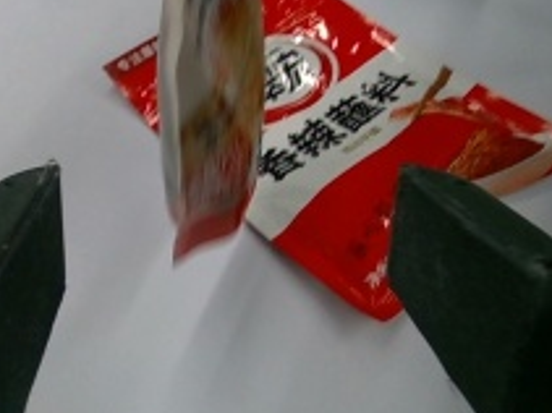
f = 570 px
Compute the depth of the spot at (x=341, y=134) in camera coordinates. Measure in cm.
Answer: 33 centimetres
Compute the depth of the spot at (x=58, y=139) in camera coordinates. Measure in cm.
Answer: 33 centimetres
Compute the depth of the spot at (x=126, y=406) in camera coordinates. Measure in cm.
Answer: 25 centimetres
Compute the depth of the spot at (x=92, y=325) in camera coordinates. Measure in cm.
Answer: 27 centimetres
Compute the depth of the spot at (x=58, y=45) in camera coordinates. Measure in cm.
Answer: 37 centimetres
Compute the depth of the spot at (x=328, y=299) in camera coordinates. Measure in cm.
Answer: 28 centimetres
